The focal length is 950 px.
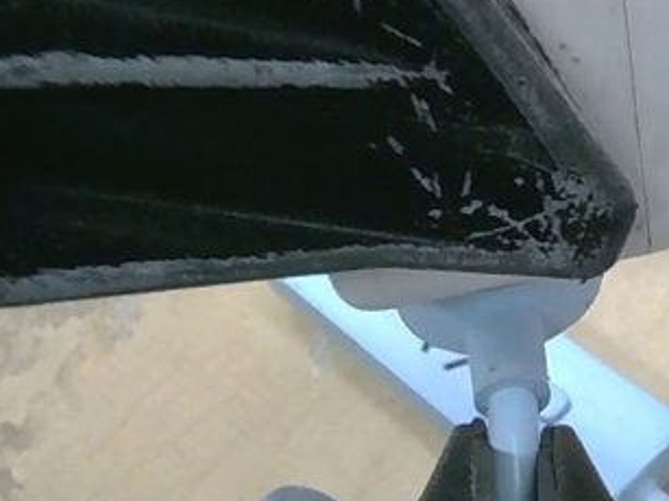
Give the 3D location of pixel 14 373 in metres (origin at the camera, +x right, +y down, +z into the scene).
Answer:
(-0.135, 0.054, 0.445)

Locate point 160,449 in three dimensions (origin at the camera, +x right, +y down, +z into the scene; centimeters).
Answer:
(-6.4, 7.7, 38.0)

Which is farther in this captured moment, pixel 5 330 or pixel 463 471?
pixel 5 330

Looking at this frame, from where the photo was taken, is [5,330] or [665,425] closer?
[665,425]

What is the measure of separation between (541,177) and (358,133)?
0.065ft

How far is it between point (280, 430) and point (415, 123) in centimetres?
27.3

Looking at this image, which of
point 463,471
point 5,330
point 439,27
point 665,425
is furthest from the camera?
point 5,330

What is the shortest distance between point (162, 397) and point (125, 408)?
0.060ft

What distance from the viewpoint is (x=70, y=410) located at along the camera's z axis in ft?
1.364

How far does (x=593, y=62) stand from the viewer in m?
0.098

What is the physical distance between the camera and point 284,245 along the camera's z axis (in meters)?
0.100

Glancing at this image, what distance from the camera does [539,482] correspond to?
0.114 metres

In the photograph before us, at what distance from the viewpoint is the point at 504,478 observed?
0.115 meters

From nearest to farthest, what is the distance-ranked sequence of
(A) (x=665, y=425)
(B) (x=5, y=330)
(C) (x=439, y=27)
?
(C) (x=439, y=27) → (A) (x=665, y=425) → (B) (x=5, y=330)

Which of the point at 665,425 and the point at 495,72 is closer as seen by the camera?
the point at 495,72

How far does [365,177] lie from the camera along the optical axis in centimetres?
9.8

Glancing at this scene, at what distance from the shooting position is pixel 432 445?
1.041ft

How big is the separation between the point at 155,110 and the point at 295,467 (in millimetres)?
266

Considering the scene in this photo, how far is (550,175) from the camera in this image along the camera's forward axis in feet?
0.322

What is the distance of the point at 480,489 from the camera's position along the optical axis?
11.2cm

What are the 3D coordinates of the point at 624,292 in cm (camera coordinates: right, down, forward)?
(9.7, 1.4, 30.4)
